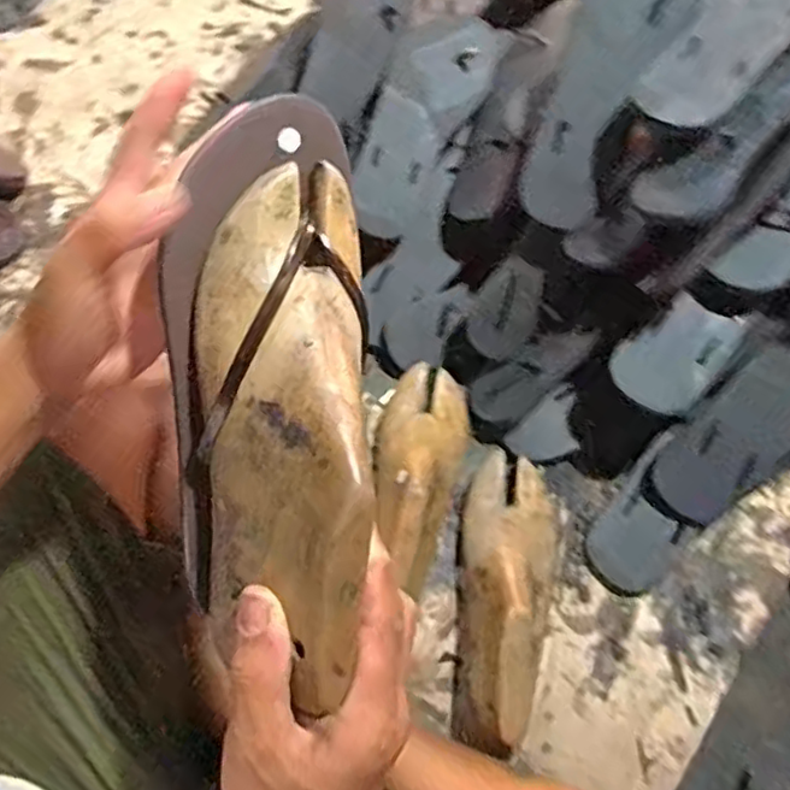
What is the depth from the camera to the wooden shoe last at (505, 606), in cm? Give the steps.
Edge pixels: (515, 458), (493, 758)
Physical size across the view ≈ 25.6 cm
Size in the image = sqrt((515 - 493)^2 + (758 - 458)^2) = 301 px
Focal length ≈ 740 px
Depth = focal length * physical size / size in the image = 740 * 25.6 / 301 = 62.9 cm
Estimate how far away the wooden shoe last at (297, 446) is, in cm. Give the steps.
Edge pixels: (279, 167), (305, 725)
Physical size across the view ≈ 24.8 cm
Size in the image = sqrt((305 - 279)^2 + (725 - 167)^2) = 559 px
Depth = focal length * physical size / size in the image = 740 * 24.8 / 559 = 32.8 cm
